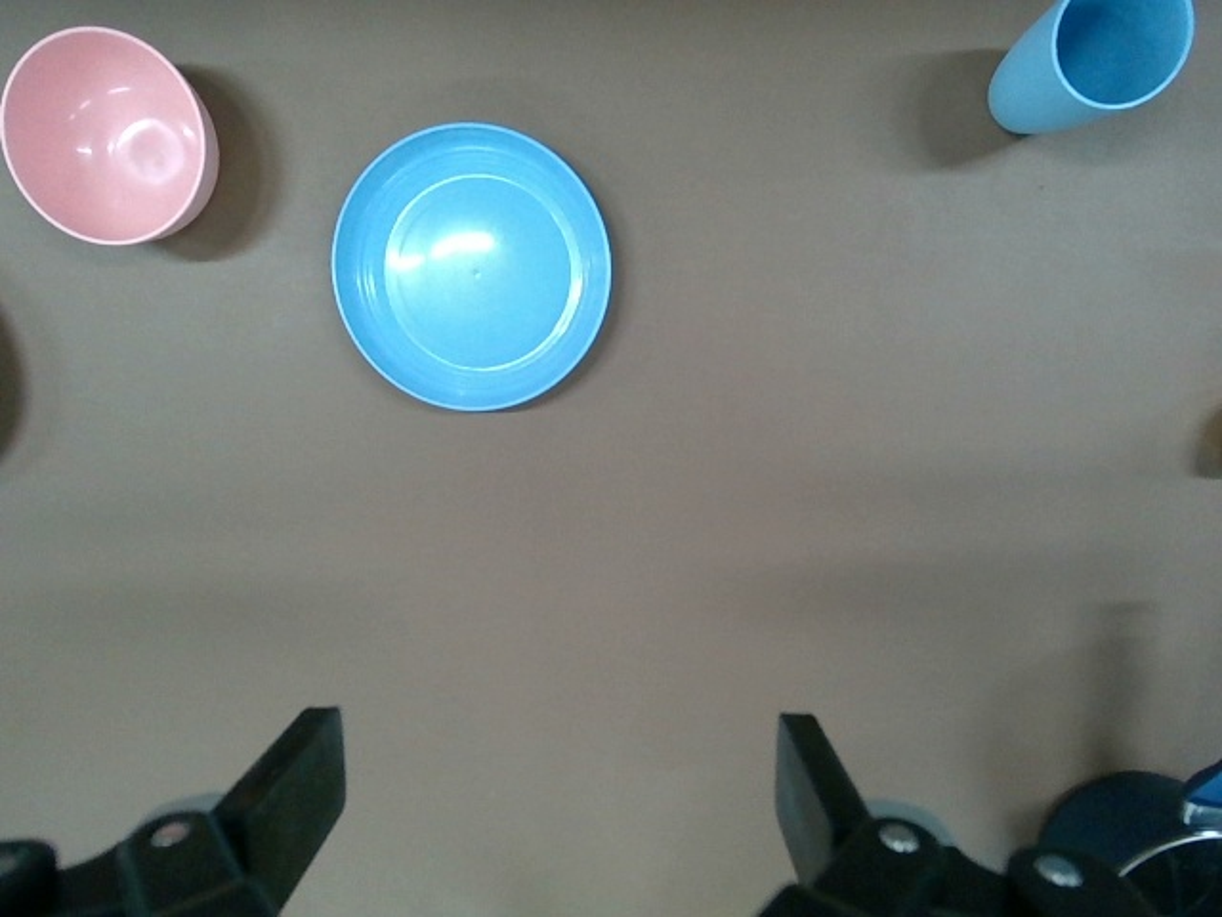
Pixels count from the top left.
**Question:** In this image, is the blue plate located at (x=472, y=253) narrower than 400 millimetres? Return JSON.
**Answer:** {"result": true}

